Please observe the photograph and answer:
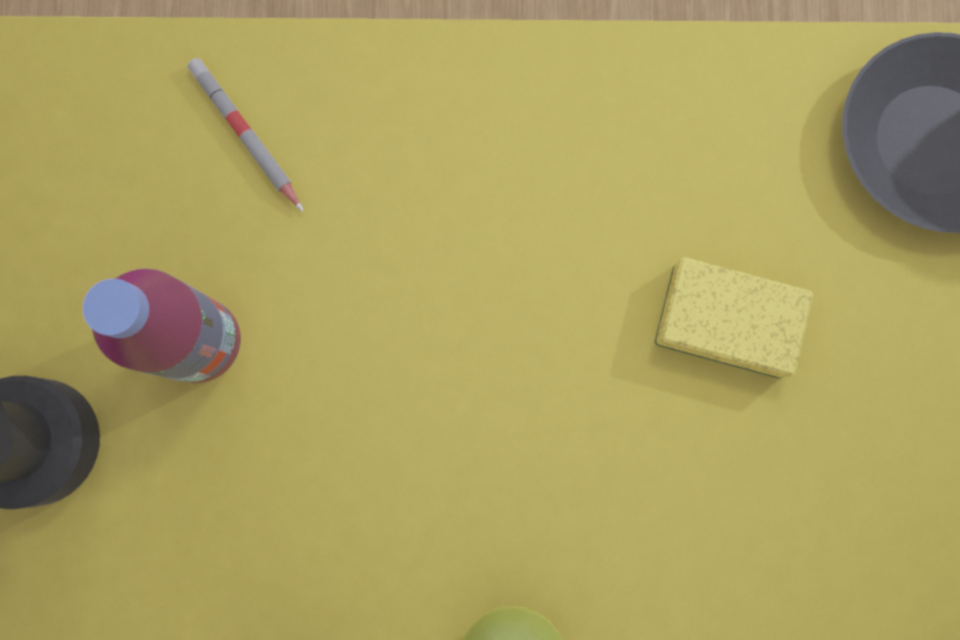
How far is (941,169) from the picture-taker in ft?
2.024

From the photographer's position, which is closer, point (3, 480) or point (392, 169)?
point (3, 480)

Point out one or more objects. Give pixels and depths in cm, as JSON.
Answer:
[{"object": "bottle", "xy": [162, 326], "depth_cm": 48.8}]

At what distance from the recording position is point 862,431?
594 mm

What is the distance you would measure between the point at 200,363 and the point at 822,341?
0.413 meters

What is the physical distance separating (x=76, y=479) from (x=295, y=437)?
5.58 inches

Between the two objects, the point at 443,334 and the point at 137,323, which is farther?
the point at 443,334

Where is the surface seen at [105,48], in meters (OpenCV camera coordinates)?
(-0.271, -0.196, 0.636)

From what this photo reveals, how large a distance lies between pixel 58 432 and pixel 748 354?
44.7 centimetres

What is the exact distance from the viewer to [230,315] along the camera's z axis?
595 mm

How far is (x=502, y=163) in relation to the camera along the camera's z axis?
62.3 cm

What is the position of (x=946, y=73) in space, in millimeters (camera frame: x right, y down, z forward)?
(330, -174, 622)

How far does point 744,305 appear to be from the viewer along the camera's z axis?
580 mm

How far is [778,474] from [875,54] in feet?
0.978

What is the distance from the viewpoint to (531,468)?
59.1 cm

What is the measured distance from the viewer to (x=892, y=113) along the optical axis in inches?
24.53

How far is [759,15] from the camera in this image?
4.358ft
